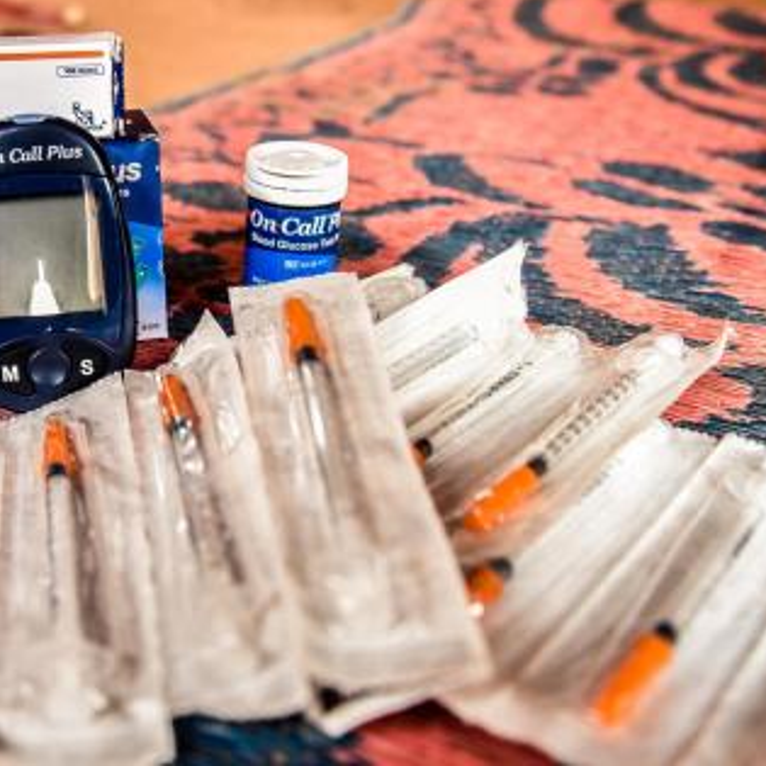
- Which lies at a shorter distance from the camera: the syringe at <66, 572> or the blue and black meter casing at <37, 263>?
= syringe
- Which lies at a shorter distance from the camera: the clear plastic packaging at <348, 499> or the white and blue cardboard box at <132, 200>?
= clear plastic packaging
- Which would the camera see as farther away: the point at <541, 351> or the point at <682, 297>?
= point at <682, 297>
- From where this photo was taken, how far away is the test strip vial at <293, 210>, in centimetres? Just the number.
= 54.6
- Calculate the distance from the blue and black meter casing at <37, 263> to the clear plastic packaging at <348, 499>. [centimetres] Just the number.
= 13.5
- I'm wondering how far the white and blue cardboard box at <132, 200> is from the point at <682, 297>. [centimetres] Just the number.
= 22.8
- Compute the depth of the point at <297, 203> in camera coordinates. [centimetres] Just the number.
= 54.4
